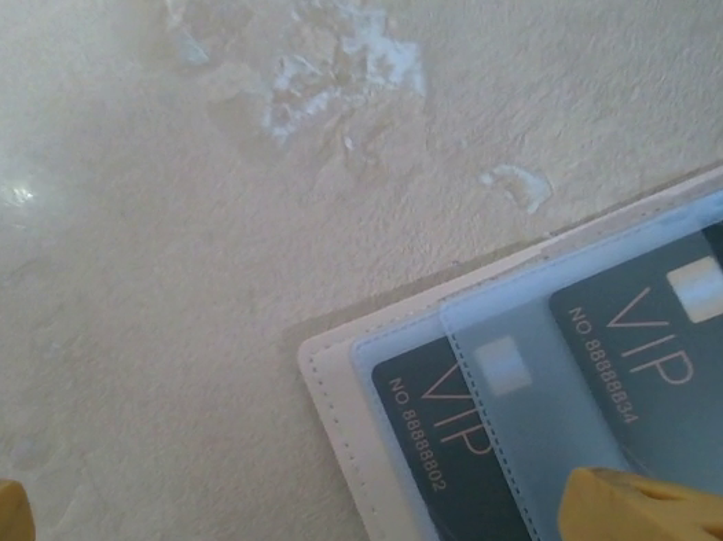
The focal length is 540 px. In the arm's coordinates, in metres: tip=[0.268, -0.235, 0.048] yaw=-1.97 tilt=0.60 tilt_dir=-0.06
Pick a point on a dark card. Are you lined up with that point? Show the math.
Dark card: pixel (421, 383)
Where the gripper would land if it went straight down: (321, 461)
Error right in the picture ≈ 0.022 m
Error up in the picture ≈ 0.019 m
Picture right, in the arm's axes = (cos(yaw), sin(yaw)) = (cos(-1.97), sin(-1.97)) = (-0.389, -0.921)
Picture up, in the arm's axes = (-sin(yaw), cos(yaw)) = (0.921, -0.389)
Move = error right × picture right + error up × picture up = 0.022 × (-0.389, -0.921) + 0.019 × (0.921, -0.389) = (0.009, -0.028) m
New position = tip + move = (0.268, -0.235) + (0.009, -0.028) = (0.277, -0.263) m
Length of the move = √(0.009² + (-0.028)²) = 0.029 m
Lined up (within 0.02 m)? 0.029 ≥ 0.02, so no
